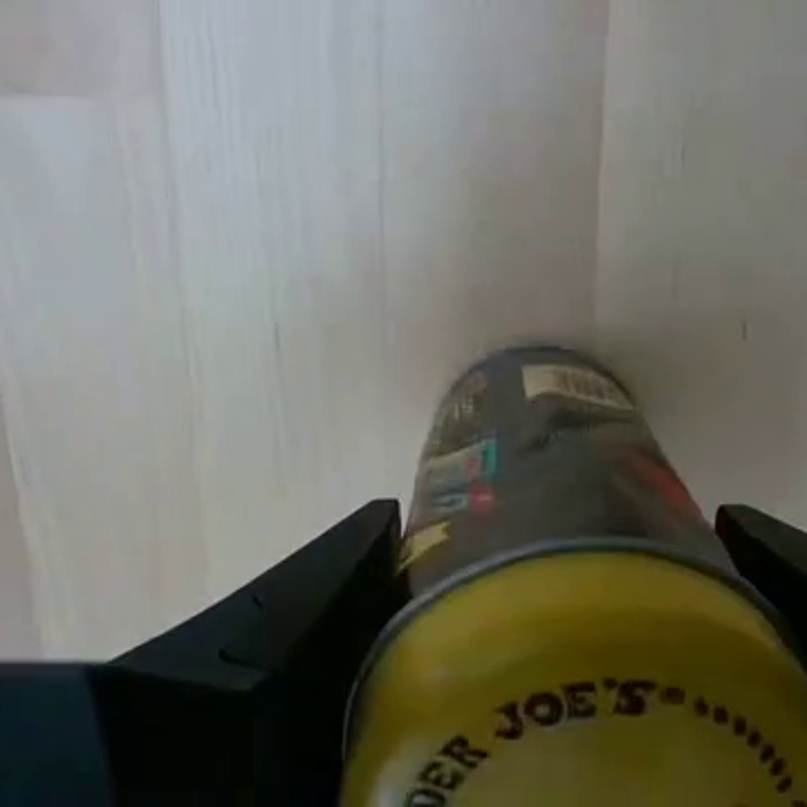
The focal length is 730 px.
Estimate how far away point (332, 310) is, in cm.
16.3
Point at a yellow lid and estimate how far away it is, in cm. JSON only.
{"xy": [590, 684], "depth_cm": 6.2}
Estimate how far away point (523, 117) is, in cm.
15.1
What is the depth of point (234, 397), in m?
0.169
